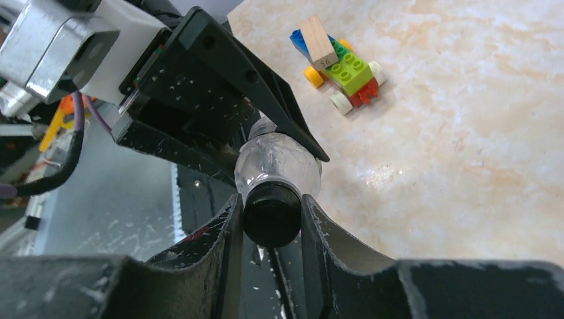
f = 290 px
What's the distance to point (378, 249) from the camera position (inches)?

It's roughly 9.8 in from the lens.

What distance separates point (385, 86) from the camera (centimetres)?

31.8 cm, roughly.

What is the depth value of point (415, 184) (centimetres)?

Point (415, 184) sits about 25.6 cm away.

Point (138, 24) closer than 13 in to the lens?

yes

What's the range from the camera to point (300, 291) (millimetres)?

Roughly 275 mm.

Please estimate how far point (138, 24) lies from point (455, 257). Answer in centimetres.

~26.5 cm

